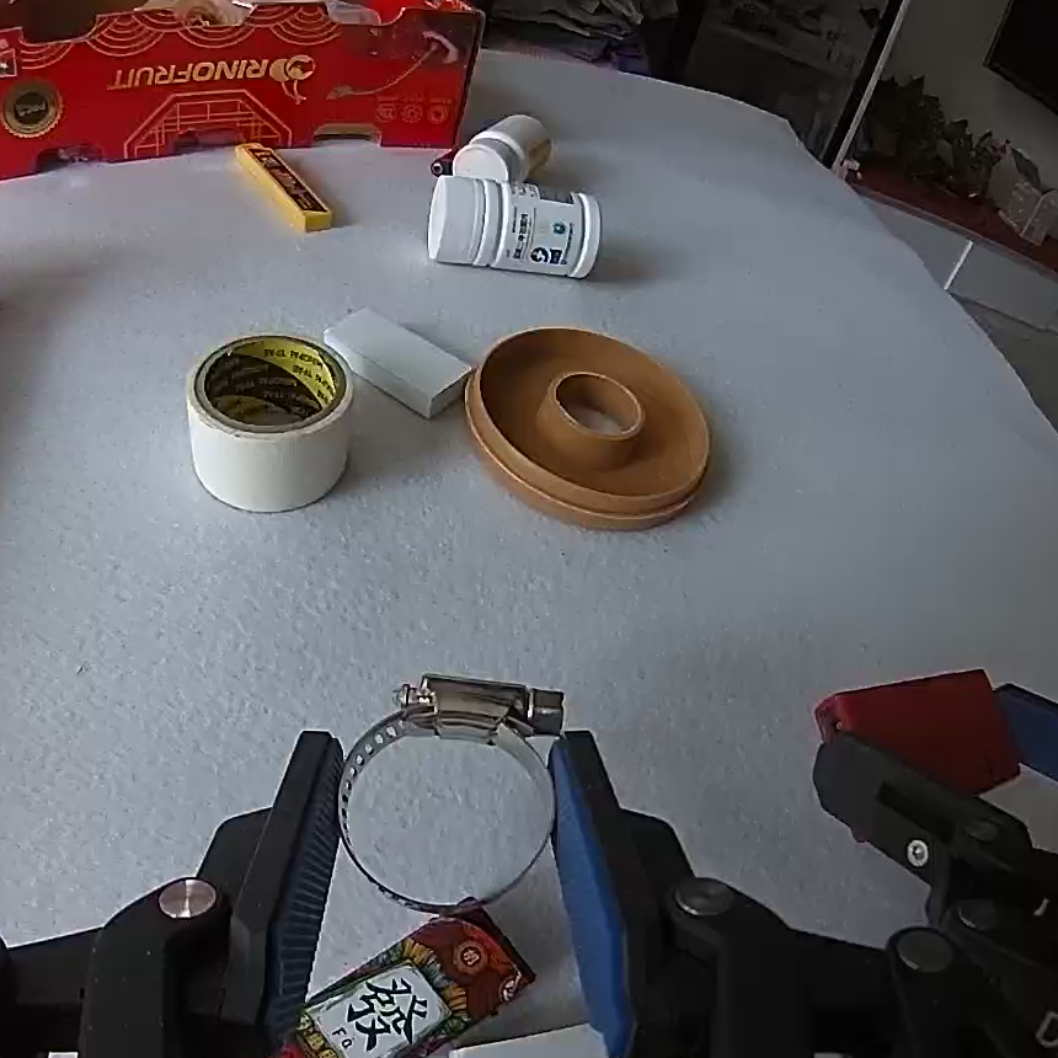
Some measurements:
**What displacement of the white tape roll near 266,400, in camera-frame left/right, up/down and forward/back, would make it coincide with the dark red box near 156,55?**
left 3.4 inches, up 7.9 inches, forward 2.4 inches

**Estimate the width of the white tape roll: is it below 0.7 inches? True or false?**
false

